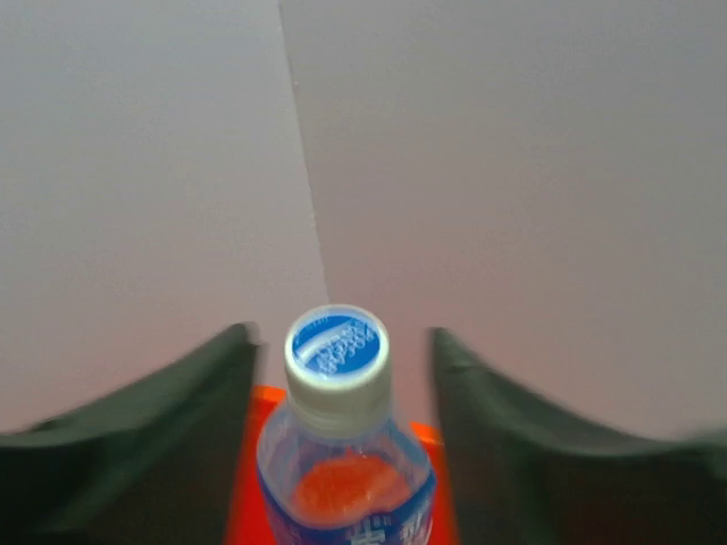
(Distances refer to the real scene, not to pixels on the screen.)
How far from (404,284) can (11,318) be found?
0.346 m

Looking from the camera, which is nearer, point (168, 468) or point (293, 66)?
point (168, 468)

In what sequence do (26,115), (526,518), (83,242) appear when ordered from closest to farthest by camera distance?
(526,518)
(26,115)
(83,242)

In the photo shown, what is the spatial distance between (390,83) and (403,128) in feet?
0.135

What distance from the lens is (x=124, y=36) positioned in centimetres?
36.7

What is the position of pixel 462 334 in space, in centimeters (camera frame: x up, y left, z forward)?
(-6.4, -10.3, 51.3)

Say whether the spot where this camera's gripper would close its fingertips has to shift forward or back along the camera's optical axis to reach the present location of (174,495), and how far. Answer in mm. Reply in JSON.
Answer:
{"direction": "back", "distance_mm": 64}

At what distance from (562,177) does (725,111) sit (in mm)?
111

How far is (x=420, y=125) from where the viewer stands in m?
0.442

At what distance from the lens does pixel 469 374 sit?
101mm

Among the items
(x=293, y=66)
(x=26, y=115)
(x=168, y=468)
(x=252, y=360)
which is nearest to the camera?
(x=168, y=468)

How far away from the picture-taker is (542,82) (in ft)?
1.236

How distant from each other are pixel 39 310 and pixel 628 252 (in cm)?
45.1

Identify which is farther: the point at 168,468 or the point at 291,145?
the point at 291,145

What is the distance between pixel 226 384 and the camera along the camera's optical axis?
115 mm

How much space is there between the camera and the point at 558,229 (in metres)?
0.418

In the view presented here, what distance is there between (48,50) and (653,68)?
41.2 cm

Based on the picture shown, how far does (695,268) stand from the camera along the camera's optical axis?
37.5 cm

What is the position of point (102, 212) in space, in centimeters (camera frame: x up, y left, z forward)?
(4.5, 19.8, 36.8)

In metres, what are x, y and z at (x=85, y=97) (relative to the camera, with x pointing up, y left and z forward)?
(0.127, 0.200, 0.350)

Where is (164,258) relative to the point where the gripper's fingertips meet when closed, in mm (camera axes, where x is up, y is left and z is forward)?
(31, 159, 257)

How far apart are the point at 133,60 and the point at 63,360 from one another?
23.4cm

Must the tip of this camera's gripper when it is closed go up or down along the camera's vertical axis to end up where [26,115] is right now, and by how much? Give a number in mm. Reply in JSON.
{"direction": "up", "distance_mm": 124}

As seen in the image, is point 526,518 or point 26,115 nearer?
point 526,518

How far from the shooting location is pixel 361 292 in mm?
558

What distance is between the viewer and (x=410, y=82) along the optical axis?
0.430m

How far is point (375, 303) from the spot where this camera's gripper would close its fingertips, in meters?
0.408
